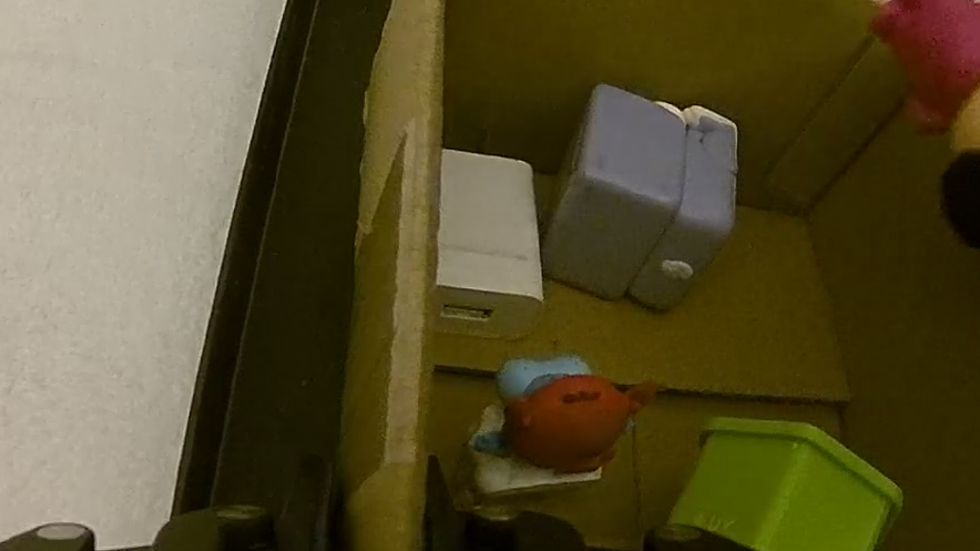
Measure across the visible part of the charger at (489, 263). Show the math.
Real size ≈ 4.9 cm
Endpoints: (488, 333), (493, 156)
Size in the image = √((493 - 488)² + (333 - 156)²) = 177 px
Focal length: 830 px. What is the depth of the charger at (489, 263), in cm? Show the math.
Depth = focal length · real size / size in the image = 830 · 4.9 / 177 = 23.0 cm
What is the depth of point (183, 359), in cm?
21.9
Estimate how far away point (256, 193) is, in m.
0.229
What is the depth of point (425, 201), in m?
0.127
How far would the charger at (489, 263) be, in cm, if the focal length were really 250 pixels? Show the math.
Depth = focal length · real size / size in the image = 250 · 4.9 / 177 = 6.9 cm
